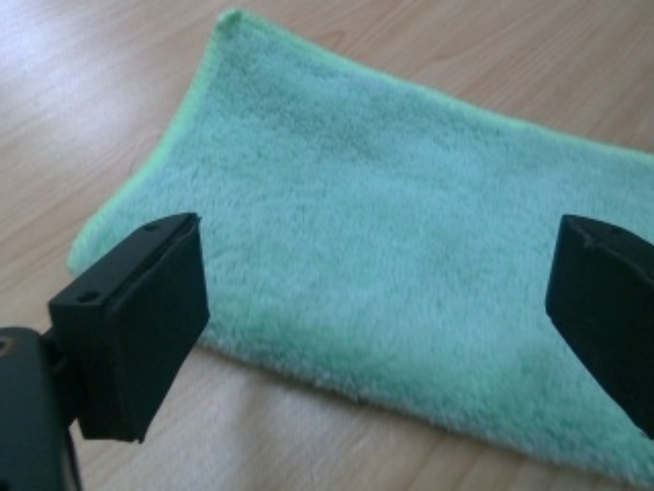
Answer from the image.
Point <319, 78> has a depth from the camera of 0.186 m.
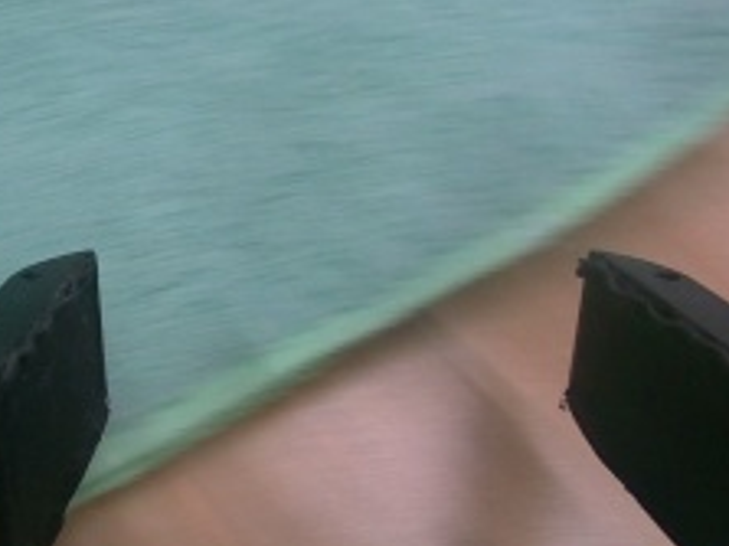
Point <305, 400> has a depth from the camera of 0.123 m.
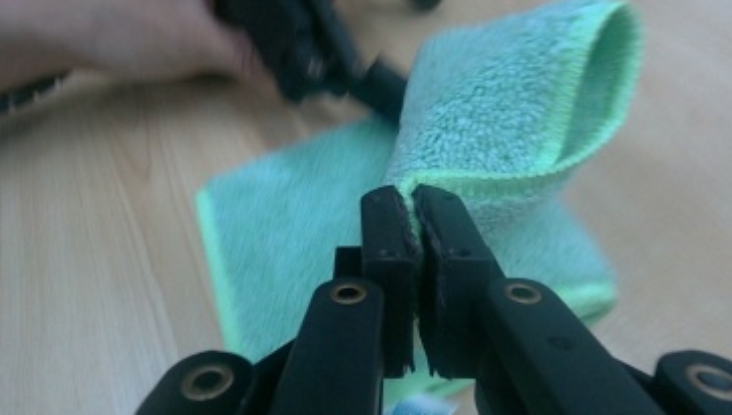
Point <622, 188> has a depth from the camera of 0.176 m.
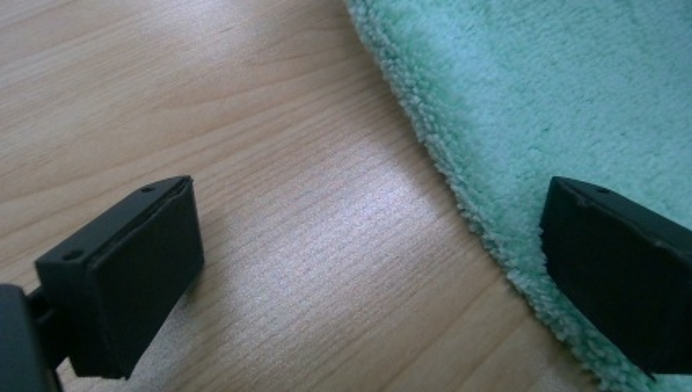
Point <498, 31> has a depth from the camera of 0.119 m.
